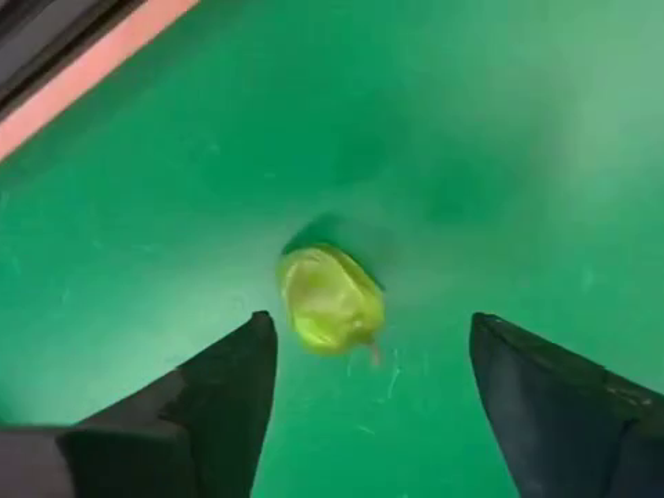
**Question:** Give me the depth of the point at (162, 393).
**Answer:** Somewhere near 0.066 m.

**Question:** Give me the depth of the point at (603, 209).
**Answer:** Somewhere near 0.145 m.

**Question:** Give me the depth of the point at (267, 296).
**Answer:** Somewhere near 0.162 m.

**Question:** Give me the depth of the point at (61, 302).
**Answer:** Somewhere near 0.167 m.

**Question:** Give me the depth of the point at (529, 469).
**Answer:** Somewhere near 0.080 m.

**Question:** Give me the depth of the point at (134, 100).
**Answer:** Somewhere near 0.141 m.

